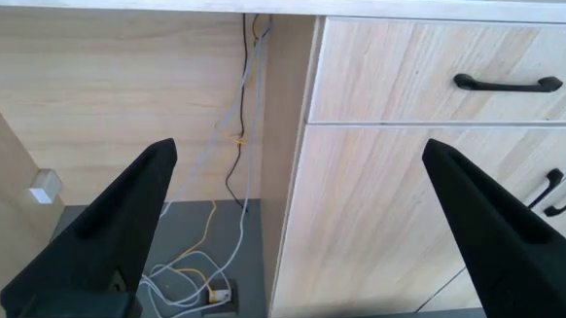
[INFO] dist point (408, 266) to the floor at pixel (220, 240) (m): 0.61
[INFO] the floor at pixel (220, 240) depth from viewpoint (m): 1.08
[INFO] depth reading for point (212, 221) (m): 1.12
[INFO] point (222, 39) to point (290, 85) depth separation (m): 0.29
